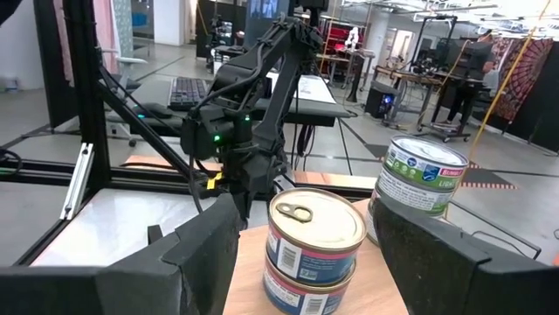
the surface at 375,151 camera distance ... 345 centimetres
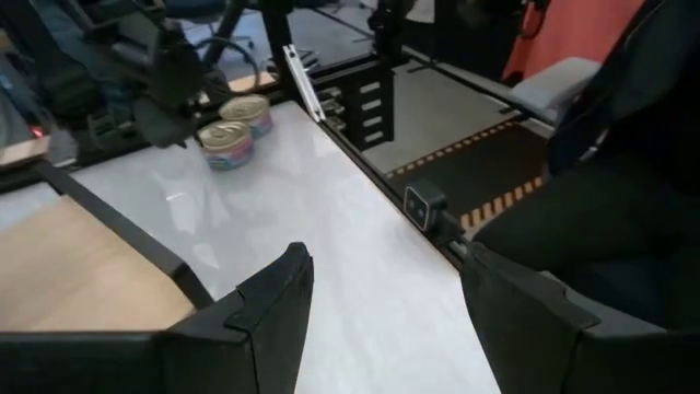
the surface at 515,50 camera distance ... 233 centimetres
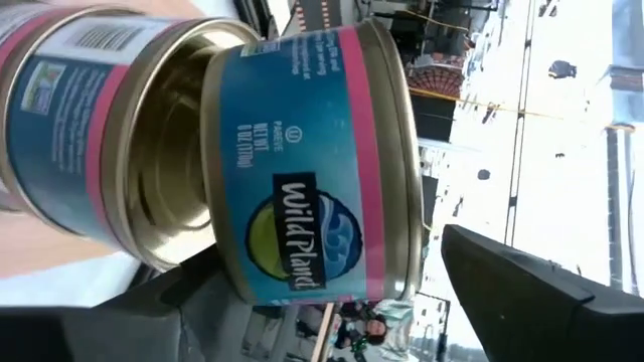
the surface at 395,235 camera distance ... 7 centimetres
